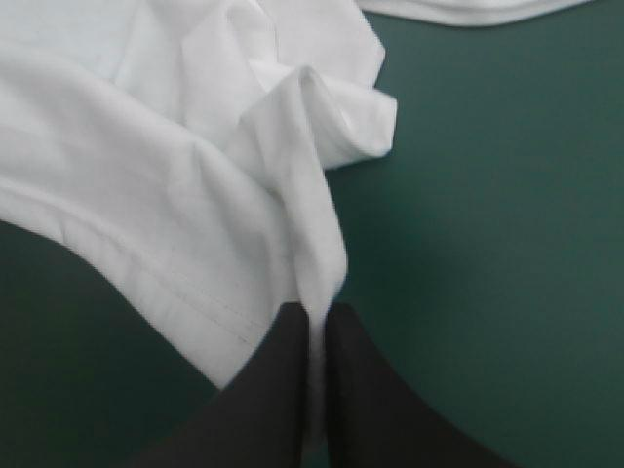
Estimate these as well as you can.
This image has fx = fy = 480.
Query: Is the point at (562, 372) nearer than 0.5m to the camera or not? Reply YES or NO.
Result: YES
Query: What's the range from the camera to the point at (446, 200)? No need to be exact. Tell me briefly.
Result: The camera is separated from the point at (446, 200) by 0.21m.
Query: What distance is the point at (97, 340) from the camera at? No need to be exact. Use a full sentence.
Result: Along the camera's viewing axis, the point at (97, 340) is 0.24m out.
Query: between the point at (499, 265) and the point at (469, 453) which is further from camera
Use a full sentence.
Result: Depth comparison of the point at (499, 265) and the point at (469, 453): the farther is the point at (499, 265).
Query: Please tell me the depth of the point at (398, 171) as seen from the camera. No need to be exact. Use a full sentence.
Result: The z-distance from the camera to the point at (398, 171) is 0.21m.
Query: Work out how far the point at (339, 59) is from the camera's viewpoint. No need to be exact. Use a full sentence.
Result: By my estimate, the point at (339, 59) is 0.22m from the camera.
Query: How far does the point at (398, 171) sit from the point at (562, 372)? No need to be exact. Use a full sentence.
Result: The estimated distance from the point at (398, 171) to the point at (562, 372) is 0.11m.
